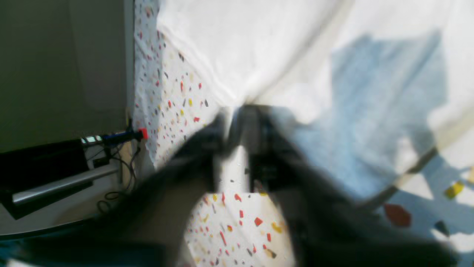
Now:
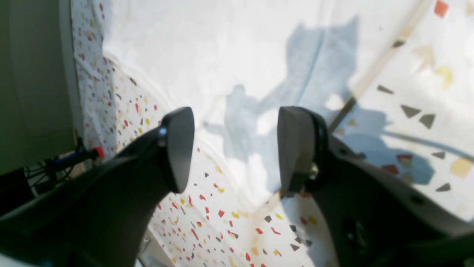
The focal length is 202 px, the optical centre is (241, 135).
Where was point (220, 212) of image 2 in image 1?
[257, 220]
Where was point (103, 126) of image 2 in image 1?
[149, 107]
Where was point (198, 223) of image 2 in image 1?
[229, 227]
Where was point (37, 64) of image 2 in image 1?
[102, 42]
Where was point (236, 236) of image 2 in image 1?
[273, 254]
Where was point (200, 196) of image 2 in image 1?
[236, 196]
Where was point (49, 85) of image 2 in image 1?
[110, 64]
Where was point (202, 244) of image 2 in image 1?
[230, 252]
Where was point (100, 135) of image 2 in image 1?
[146, 117]
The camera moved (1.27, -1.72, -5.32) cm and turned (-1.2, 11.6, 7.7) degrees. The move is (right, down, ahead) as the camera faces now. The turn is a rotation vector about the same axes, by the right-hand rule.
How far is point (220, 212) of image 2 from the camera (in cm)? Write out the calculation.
Match in image 1: (257, 220)
Lens distortion: small
With the camera's turn undone = (257, 220) rotated by (1.2, -11.6, -7.7) degrees = (227, 215)
Parallax in x = 227 - 220 = 7 px, too small to triangulate
Depth by eye ≈ 27.0 cm
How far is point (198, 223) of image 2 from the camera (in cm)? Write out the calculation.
Match in image 1: (229, 227)
Lens distortion: small
With the camera's turn undone = (229, 227) rotated by (1.2, -11.6, -7.7) degrees = (200, 228)
Parallax in y = 228 - 223 = 5 px, too small to triangulate
Depth by eye ≈ 31.9 cm
